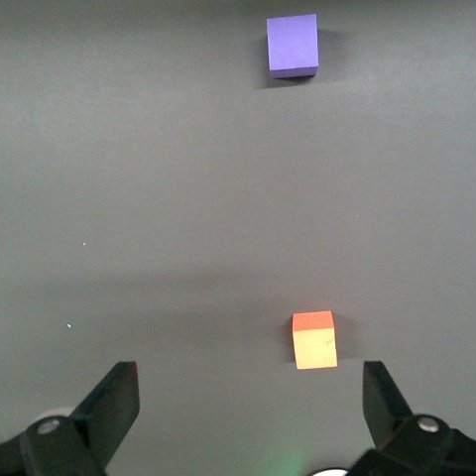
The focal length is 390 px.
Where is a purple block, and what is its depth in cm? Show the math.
Position in the image: (293, 37)
Edges: (269, 48), (317, 44)
Apparent size = √((317 − 269)² + (48 − 44)²) = 48 px
True size ≈ 6.0 cm
Depth = focal length × true size ÷ apparent size = 390 × 6.0 ÷ 48 = 48.8 cm
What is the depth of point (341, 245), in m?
0.59
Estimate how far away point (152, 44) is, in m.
0.54
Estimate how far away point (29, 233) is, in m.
0.62
